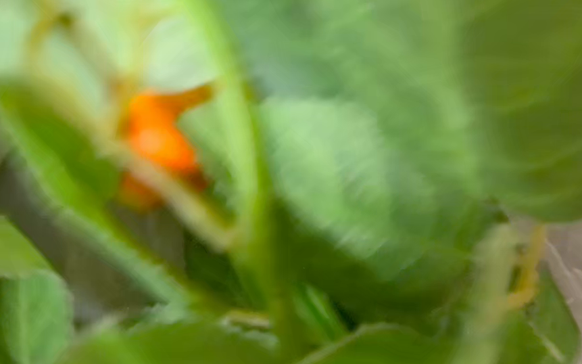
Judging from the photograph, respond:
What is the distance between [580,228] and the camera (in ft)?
0.36

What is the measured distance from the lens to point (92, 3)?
0.07m

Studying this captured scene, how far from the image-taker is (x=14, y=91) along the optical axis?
79 millimetres

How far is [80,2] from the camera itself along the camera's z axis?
0.07 m

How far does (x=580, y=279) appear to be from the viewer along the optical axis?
0.368 feet
